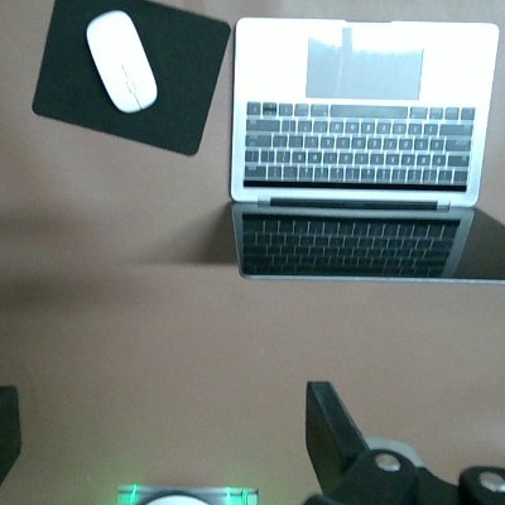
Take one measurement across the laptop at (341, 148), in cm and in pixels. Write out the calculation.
Actual span ~ 30.2 cm
Edges: (233, 147), (484, 150)
Span in the image = sqrt((484 - 233)**2 + (150 - 147)**2) = 251 px
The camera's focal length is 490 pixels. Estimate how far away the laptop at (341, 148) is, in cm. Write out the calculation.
Depth = focal length * actual span / span in the image = 490 * 30.2 / 251 = 59.0 cm
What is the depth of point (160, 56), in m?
0.574
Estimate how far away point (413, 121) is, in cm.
57.7
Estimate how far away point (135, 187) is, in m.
0.604
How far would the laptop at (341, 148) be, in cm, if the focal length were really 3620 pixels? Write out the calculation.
Depth = focal length * actual span / span in the image = 3620 * 30.2 / 251 = 435.6 cm
